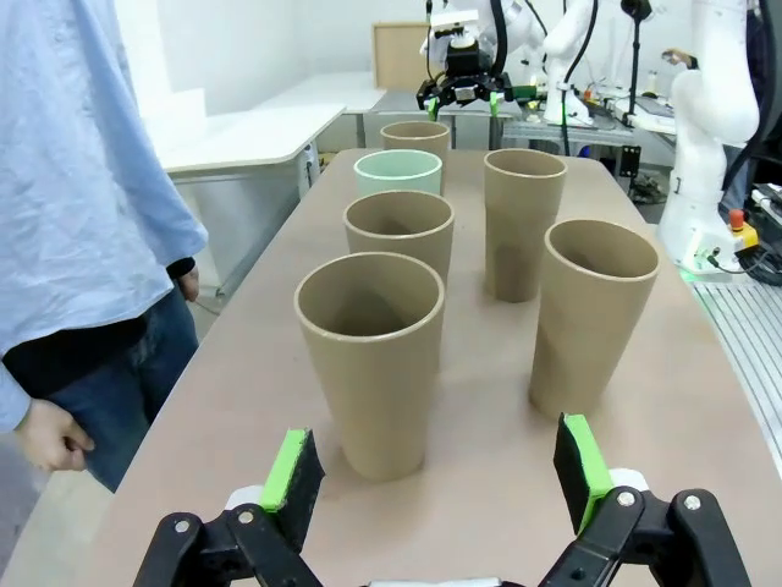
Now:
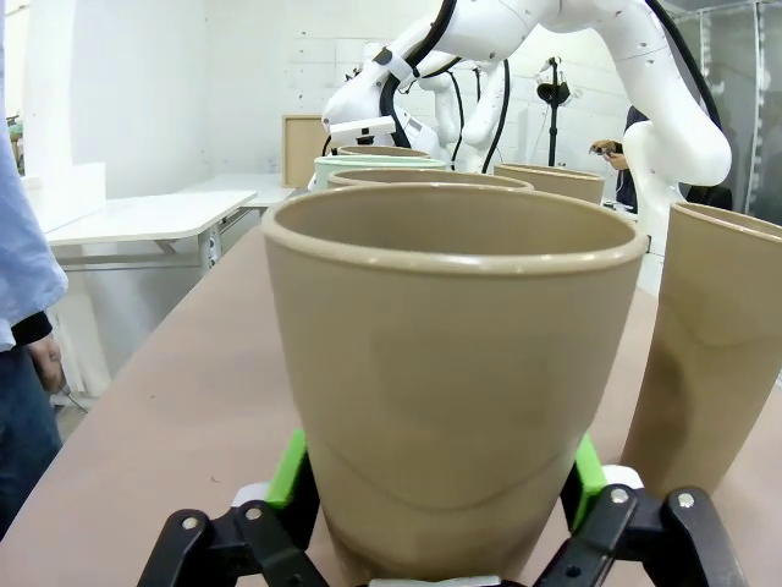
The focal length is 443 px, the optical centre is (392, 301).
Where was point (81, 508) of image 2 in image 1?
[218, 378]
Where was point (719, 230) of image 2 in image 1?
[555, 260]
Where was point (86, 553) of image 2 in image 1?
[221, 402]
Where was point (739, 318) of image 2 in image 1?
[569, 312]
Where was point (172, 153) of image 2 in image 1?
[267, 59]
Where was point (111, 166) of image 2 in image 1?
[209, 82]
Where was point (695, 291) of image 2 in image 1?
[548, 289]
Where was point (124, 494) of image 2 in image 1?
[243, 369]
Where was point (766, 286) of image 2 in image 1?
[582, 298]
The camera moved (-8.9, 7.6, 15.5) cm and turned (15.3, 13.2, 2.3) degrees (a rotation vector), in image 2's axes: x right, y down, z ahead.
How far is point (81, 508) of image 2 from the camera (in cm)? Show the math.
Match in image 1: (218, 378)
Lens distortion: too large to triangulate
Depth by eye: about 18.3 cm
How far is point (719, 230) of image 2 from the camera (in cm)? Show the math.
Match in image 1: (555, 260)
Lens distortion: too large to triangulate
Depth by eye: about 14.2 cm
